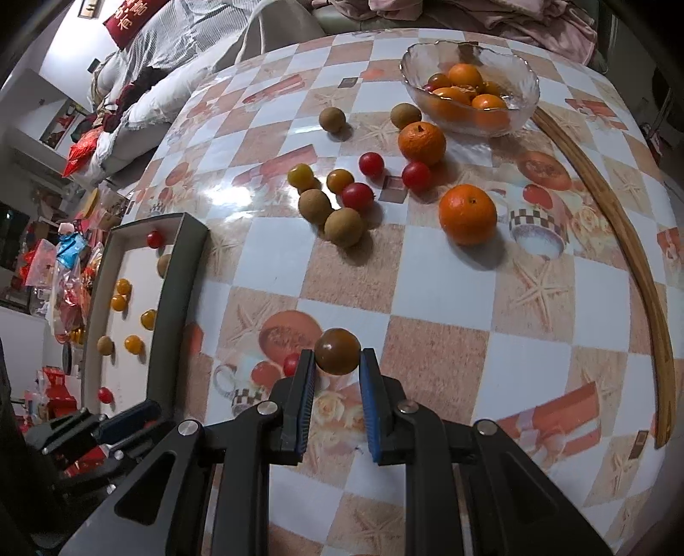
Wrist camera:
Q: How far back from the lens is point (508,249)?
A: 0.148 metres
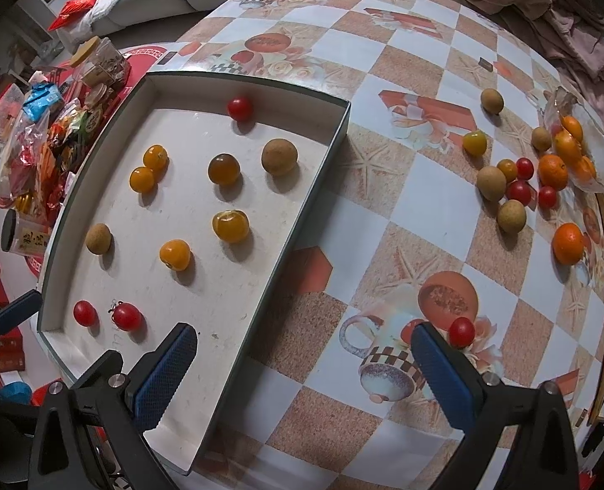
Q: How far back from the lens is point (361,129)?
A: 0.183 metres
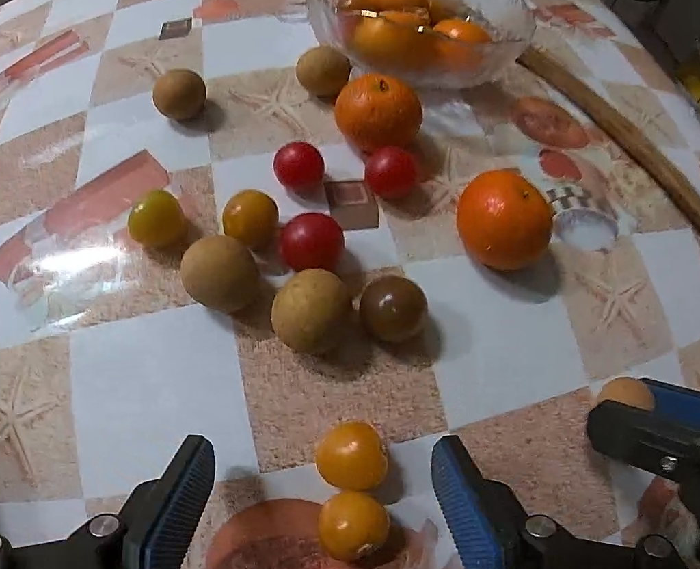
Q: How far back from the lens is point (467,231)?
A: 0.153 metres
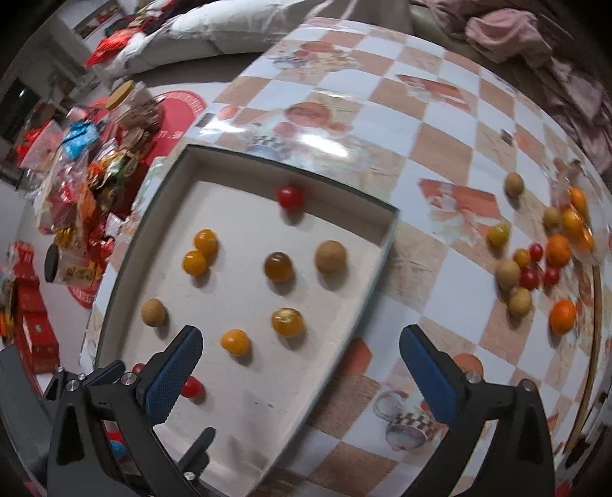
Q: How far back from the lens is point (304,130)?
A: 0.217 metres
